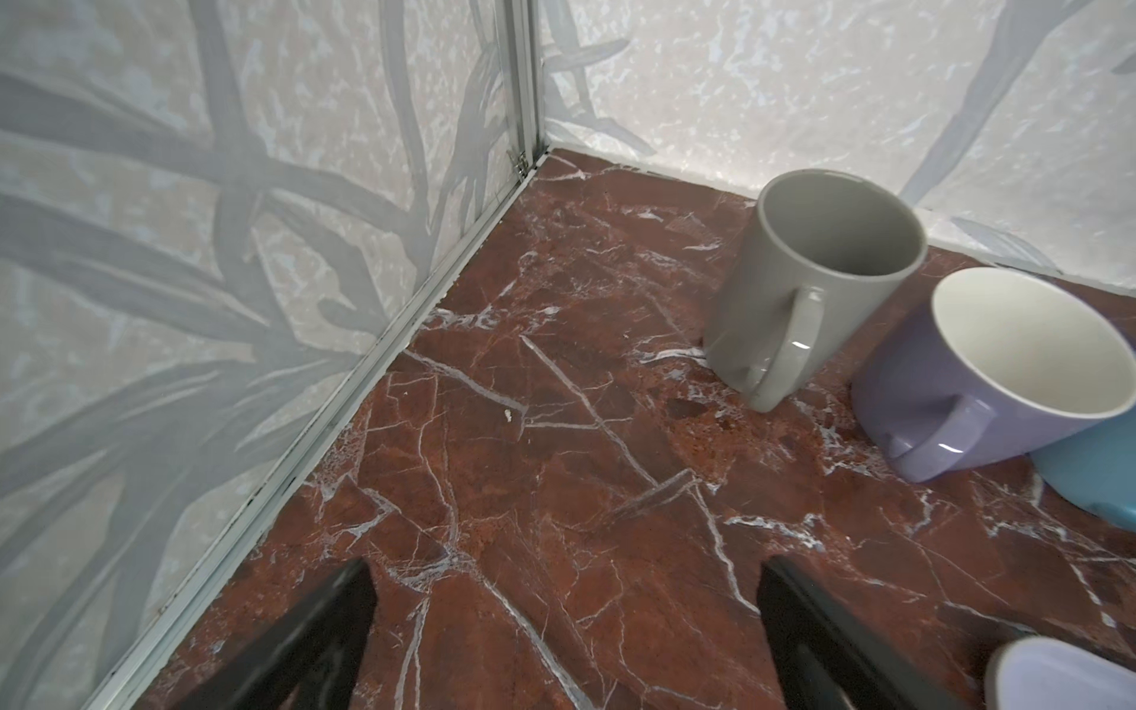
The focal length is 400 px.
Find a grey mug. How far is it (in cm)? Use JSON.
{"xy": [834, 240], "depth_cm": 23.7}
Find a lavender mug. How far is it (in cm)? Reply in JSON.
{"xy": [1003, 368], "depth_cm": 23.6}
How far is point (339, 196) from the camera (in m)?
0.29
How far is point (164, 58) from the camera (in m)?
0.18
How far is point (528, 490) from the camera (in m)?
0.25
